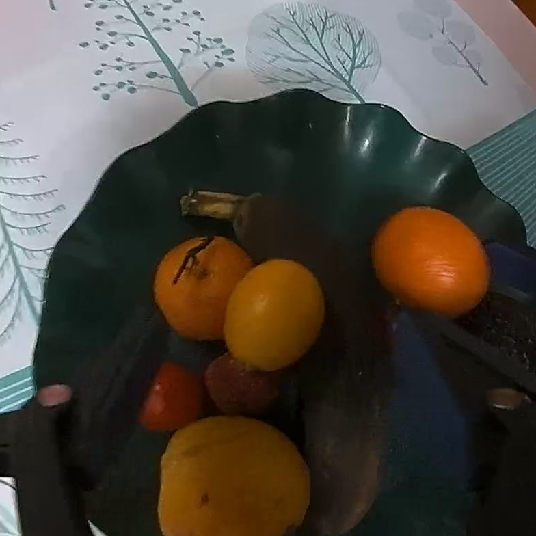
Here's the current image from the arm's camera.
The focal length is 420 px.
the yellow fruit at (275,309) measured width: 30 mm
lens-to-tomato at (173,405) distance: 129 mm
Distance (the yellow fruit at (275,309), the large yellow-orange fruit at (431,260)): 56 mm
